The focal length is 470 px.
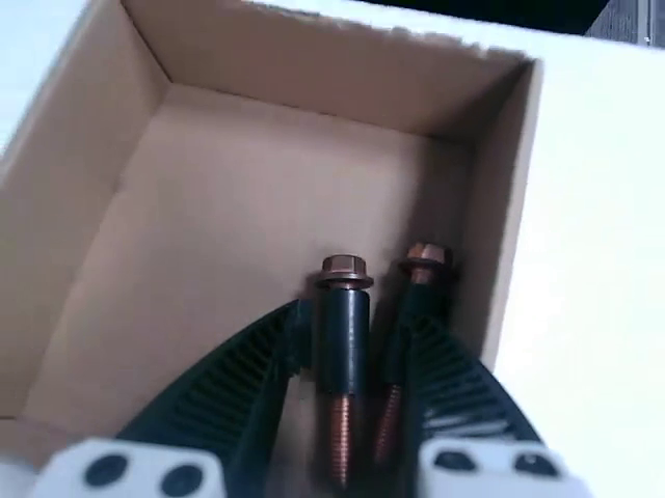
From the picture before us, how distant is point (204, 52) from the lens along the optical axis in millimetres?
197

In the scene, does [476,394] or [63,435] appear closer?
[476,394]

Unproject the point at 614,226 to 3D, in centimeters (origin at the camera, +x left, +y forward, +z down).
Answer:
(-11.1, 19.1, -0.9)

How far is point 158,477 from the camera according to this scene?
0.221 feet

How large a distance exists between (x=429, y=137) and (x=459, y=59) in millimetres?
44

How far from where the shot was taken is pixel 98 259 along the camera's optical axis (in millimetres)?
191

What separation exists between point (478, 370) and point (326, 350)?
0.061 m

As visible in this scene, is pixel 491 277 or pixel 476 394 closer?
pixel 476 394

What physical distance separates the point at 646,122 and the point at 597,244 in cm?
6.5

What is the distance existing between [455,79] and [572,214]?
0.075 m

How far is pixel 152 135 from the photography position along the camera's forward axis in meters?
0.210

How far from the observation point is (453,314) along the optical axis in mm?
161

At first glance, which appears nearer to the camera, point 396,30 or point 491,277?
point 491,277

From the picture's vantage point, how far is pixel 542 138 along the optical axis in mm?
206

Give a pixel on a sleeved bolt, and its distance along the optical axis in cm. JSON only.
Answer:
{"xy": [344, 310], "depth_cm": 15.6}

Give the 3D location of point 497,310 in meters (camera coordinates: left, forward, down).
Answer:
(-0.042, 0.129, 0.017)

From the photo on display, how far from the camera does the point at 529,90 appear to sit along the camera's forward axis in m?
0.151

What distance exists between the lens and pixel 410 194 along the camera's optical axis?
195 mm
